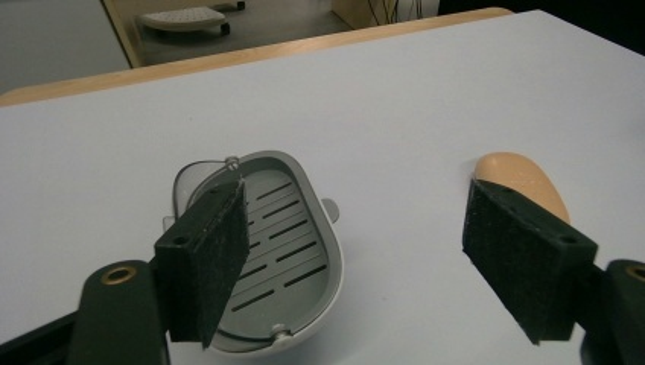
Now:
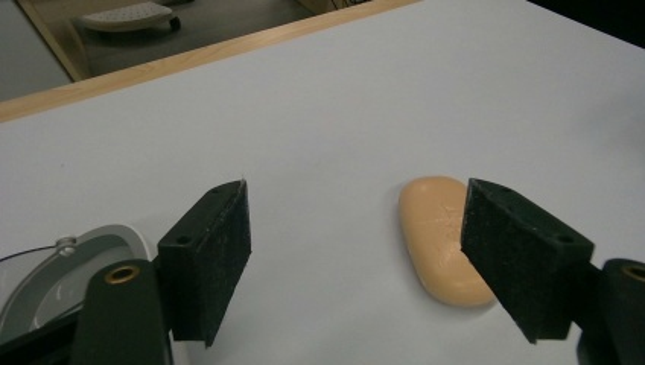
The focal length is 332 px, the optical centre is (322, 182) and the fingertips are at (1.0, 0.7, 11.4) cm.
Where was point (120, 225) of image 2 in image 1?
[280, 152]
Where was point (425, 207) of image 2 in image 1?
[498, 178]
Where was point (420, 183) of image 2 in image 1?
[491, 158]
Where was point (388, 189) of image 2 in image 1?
[460, 165]
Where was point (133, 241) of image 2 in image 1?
[294, 166]
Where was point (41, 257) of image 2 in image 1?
[214, 168]
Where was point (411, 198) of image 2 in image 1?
[484, 171]
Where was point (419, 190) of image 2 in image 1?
[490, 164]
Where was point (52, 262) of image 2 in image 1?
[222, 173]
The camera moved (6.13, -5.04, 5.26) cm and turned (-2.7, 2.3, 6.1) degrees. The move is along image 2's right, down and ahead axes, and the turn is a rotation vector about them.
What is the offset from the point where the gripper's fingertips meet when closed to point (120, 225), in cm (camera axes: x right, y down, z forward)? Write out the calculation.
Match in image 1: (280, 152)
Lens distortion: small
With the camera's turn undone = (280, 152) rotated by (2.7, -2.3, -6.1) degrees = (262, 141)
Disparity in x = 262 - 120 = 142 px
Pixels from centre = 262 - 322 = -60 px
Depth = (focal length * move right - pixels from centre * move ahead) / disparity = (332 * 6.13 - (-60) * 5.26) / 142 = (2035.16 - (-315.6)) / 142 = 2350.76 / 142 = 16.6 cm
Right of the camera = (x - centre x) * depth / focal length = (120 - 322) * 16.6 / 332 = -10.1 cm
Down from the camera = (y - centre y) * depth / focal length = (225 - 182) * 16.6 / 332 = 2.2 cm
Offset = (right, down, depth) - fingertips = (-10.1, 2.2, 16.6) - (1.0, 0.7, 11.4) = (-11.1, 1.5, 5.2) cm
Between the fingers? no
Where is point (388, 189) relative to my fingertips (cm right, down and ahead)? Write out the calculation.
Match in image 1: (460, 165)
Lens distortion: small
With the camera's turn undone = (460, 165) rotated by (2.7, -2.3, -6.1) degrees = (442, 136)
Disparity in x = 442 - 388 = 54 px
Pixels from centre = 442 - 322 = 120 px
Depth = (focal length * move right - pixels from centre * move ahead) / disparity = (332 * 6.13 - 120 * 5.26) / 54 = (2035.16 - 631.2) / 54 = 1403.96 / 54 = 26.0 cm
Right of the camera = (x - centre x) * depth / focal length = (388 - 322) * 26.0 / 332 = 5.2 cm
Down from the camera = (y - centre y) * depth / focal length = (189 - 182) * 26.0 / 332 = 0.5 cm
Offset = (right, down, depth) - fingertips = (5.2, 0.5, 26.0) - (1.0, 0.7, 11.4) = (4.2, -0.2, 14.6) cm
Between the fingers? no
